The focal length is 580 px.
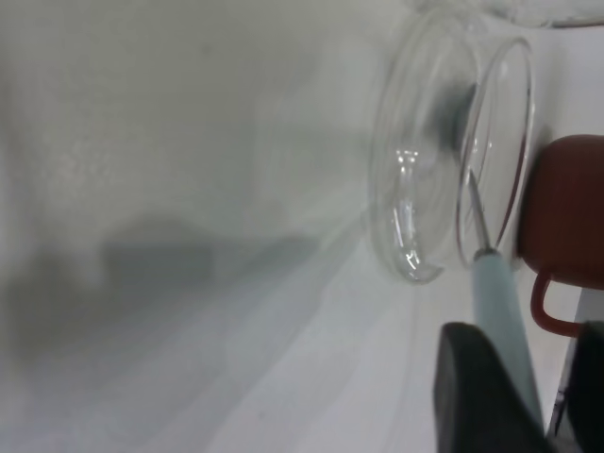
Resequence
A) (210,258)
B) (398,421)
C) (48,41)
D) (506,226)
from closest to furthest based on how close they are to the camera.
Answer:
(48,41) → (210,258) → (398,421) → (506,226)

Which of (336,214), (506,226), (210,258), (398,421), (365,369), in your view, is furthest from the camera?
(506,226)

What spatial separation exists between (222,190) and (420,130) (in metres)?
0.098

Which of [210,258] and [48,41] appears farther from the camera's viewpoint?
[210,258]

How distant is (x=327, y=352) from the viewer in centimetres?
17.1

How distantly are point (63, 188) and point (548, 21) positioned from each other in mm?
295

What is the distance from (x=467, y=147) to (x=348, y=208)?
0.097m

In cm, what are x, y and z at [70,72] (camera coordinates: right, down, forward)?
(-3.4, -2.3, 8.3)

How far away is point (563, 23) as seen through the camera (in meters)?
0.341

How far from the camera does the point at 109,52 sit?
0.087m

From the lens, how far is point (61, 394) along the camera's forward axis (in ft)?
0.307

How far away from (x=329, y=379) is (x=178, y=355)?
7.2cm

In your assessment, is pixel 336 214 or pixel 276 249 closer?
pixel 276 249

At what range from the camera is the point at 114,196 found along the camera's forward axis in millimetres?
94

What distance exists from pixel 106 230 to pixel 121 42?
29mm

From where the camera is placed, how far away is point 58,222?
0.086 meters

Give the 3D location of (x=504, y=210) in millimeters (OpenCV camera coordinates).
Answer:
(105, -12, 312)

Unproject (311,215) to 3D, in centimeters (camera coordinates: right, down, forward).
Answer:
(0.1, -0.4, 14.7)

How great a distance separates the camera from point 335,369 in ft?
0.585

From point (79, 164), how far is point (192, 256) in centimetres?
3.2

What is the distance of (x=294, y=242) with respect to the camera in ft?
0.468

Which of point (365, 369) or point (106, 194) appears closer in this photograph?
point (106, 194)

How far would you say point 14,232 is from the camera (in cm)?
8.1
